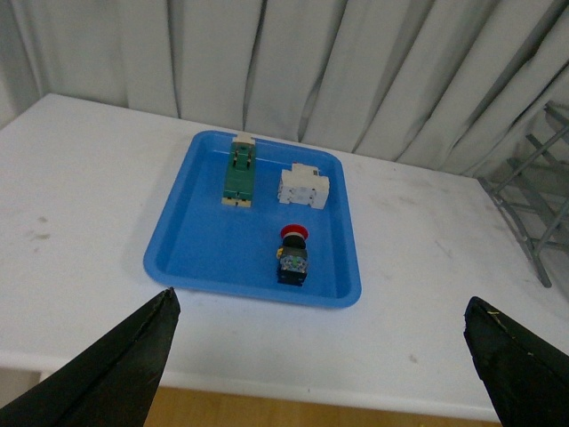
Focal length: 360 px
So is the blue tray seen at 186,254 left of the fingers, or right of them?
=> My answer: left.
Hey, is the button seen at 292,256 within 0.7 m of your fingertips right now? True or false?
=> true
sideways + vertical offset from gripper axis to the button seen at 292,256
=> The in-plane displacement from the gripper axis to the button seen at 292,256 amounts to 0.3 cm to the right and 19.6 cm down.
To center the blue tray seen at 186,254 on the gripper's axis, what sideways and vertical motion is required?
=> You'd move 13.3 cm to the left and 19.7 cm down.
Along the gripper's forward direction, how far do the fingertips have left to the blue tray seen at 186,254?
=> 29.2 cm or so.
